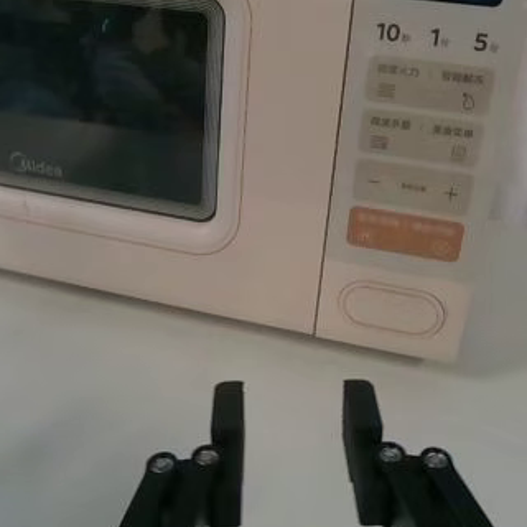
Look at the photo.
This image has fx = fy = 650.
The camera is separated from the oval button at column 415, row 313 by 13.8 inches.
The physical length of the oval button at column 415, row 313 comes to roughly 2.2 inches.
